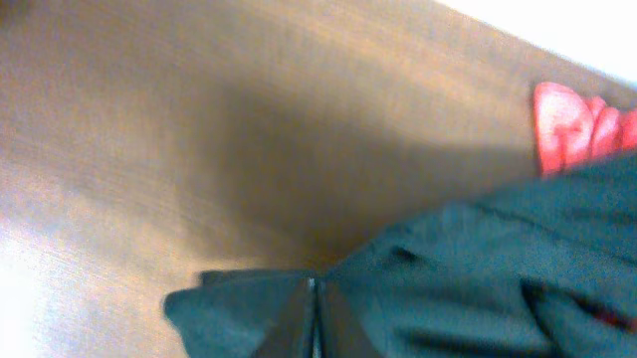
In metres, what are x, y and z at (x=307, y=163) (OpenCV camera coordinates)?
(-0.010, -0.016, 0.362)

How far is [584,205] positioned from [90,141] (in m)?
0.544

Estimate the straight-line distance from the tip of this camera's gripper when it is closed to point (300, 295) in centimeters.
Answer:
1.7

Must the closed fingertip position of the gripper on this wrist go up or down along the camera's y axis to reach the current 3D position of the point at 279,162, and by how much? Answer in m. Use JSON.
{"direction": "up", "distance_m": 0.052}

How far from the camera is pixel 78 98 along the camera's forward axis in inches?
13.71

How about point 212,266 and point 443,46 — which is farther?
point 443,46

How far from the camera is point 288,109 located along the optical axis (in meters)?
0.375

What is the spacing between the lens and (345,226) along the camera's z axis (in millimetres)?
350

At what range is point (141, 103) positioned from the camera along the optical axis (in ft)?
1.166

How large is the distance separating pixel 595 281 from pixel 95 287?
1.634ft

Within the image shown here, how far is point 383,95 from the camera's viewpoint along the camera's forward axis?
39.5 centimetres

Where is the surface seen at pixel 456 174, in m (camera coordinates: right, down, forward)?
(0.166, -0.004, 0.381)

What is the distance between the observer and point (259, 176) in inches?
13.84

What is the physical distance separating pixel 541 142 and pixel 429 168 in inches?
6.06

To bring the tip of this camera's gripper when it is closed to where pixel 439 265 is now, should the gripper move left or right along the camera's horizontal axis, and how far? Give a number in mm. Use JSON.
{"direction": "right", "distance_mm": 131}

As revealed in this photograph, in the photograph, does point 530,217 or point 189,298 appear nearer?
point 189,298

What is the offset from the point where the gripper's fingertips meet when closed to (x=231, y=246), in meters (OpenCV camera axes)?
(-0.086, 0.035, 0.235)

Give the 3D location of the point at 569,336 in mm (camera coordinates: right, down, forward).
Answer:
(238, 149, 299)

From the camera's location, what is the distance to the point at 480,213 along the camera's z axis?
351mm

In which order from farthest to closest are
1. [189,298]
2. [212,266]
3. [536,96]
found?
[536,96] → [212,266] → [189,298]

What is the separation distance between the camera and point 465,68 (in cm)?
42.0

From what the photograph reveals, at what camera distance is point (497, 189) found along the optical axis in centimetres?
38.3

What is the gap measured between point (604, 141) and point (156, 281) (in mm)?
540

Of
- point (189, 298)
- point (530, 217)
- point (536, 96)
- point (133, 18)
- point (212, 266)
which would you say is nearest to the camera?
point (189, 298)

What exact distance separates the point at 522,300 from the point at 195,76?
1.403 ft

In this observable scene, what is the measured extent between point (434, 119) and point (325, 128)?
0.136 meters

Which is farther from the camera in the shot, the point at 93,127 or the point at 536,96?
the point at 536,96
